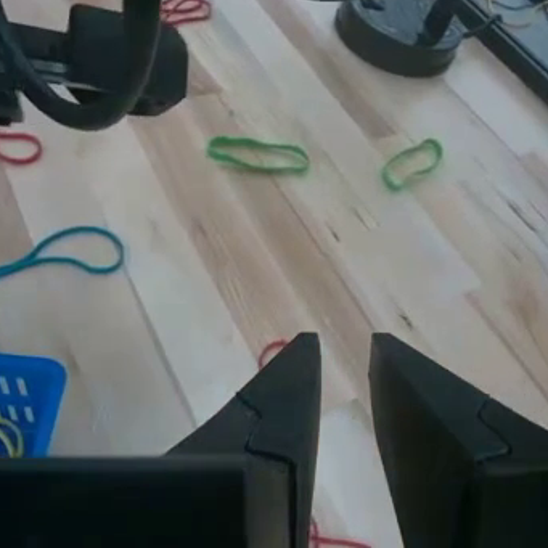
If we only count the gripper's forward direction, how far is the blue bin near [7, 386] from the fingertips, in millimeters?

The axial distance from the jaws to the blue bin near [7, 386] is 88 millimetres.

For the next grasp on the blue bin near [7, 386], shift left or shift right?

To center on the blue bin near [7, 386], the arm must translate left.

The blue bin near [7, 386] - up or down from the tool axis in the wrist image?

In this camera frame, the fingers aim at the blue bin near [7, 386] once they move down.

